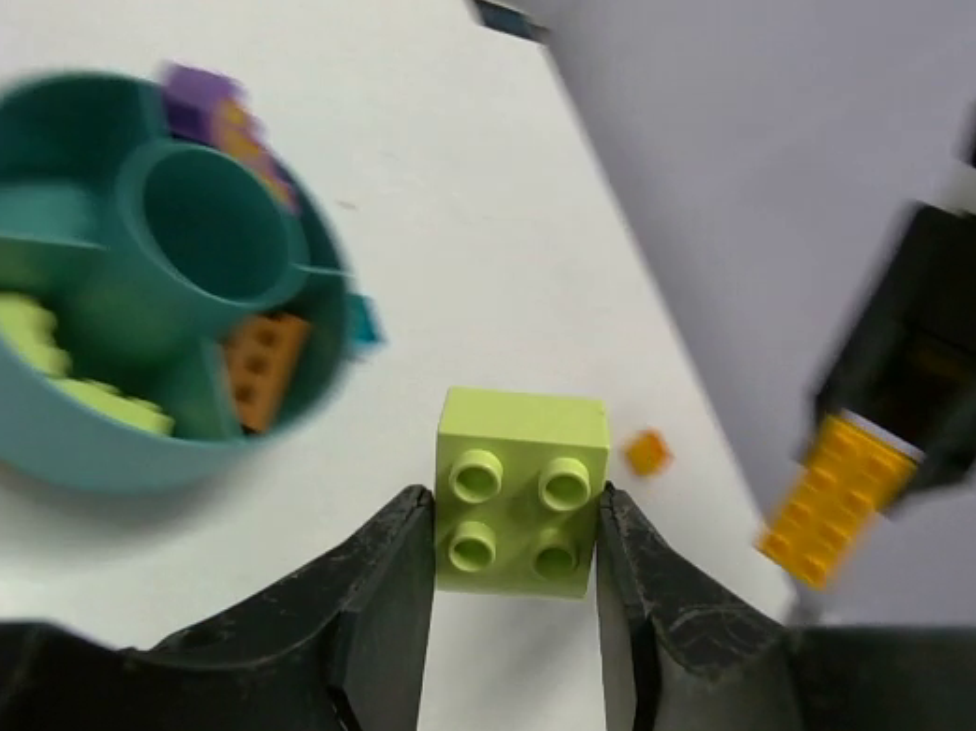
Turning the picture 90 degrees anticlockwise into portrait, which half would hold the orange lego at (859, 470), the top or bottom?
Top.

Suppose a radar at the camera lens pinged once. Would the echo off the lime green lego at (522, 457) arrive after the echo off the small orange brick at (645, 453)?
No.

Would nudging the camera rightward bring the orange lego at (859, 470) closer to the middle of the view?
Yes.

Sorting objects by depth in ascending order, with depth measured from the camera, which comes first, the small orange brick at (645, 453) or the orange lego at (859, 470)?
The orange lego.

